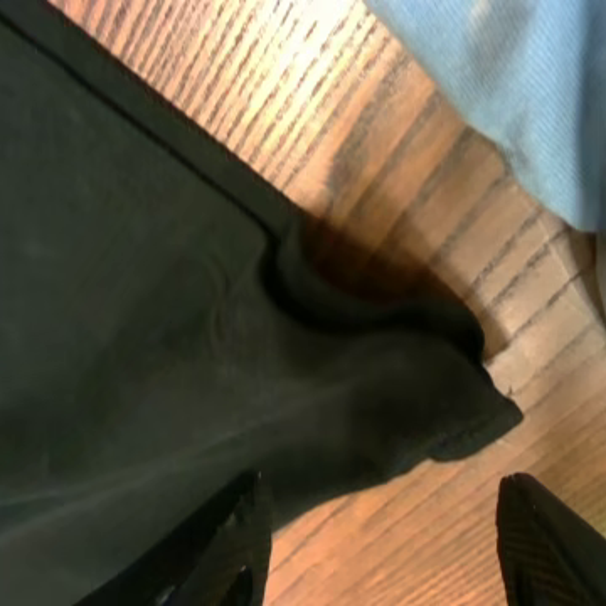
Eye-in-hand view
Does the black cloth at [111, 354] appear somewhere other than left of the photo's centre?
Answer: no
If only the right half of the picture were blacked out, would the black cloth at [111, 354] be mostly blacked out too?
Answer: no
